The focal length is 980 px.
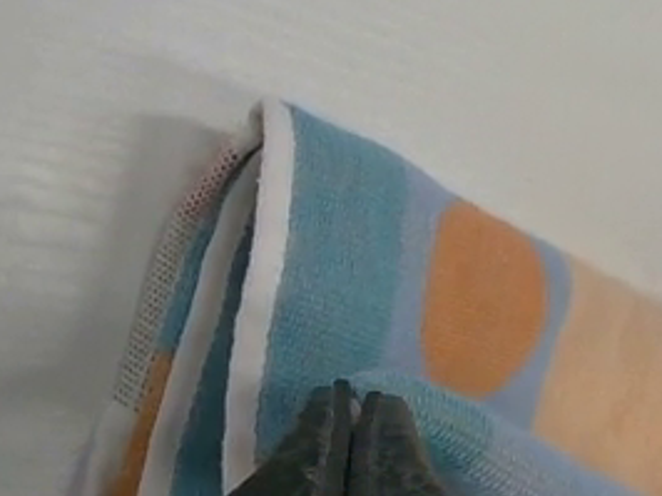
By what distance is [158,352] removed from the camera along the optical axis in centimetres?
20.3

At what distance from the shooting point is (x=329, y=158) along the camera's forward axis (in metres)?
0.202

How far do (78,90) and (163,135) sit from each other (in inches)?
0.76

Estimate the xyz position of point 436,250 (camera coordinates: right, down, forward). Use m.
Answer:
(0.024, 0.001, 0.215)

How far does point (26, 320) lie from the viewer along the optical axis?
0.630 ft

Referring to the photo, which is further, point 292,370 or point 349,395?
point 292,370

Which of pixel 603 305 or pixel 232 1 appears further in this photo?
pixel 603 305

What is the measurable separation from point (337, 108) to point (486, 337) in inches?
2.52

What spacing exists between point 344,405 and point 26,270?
0.284 feet

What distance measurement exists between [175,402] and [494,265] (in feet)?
0.261

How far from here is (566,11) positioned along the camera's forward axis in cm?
27.3

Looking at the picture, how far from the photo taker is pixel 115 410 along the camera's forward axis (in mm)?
200

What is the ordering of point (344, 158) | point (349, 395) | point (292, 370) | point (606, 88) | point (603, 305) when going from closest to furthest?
1. point (349, 395)
2. point (292, 370)
3. point (344, 158)
4. point (603, 305)
5. point (606, 88)

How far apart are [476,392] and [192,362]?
63 mm

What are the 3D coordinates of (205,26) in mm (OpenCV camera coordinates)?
(-27, -47, 214)

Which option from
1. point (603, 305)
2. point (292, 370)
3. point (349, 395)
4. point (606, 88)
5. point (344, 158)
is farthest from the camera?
point (606, 88)

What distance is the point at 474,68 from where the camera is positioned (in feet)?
0.834

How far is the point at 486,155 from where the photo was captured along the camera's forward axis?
0.256m

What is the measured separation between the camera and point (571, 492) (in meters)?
0.178

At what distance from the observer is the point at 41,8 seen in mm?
195

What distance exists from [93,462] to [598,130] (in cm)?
16.8

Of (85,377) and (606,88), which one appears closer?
(85,377)

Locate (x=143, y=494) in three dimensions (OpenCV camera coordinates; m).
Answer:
(-0.038, 0.050, 0.196)
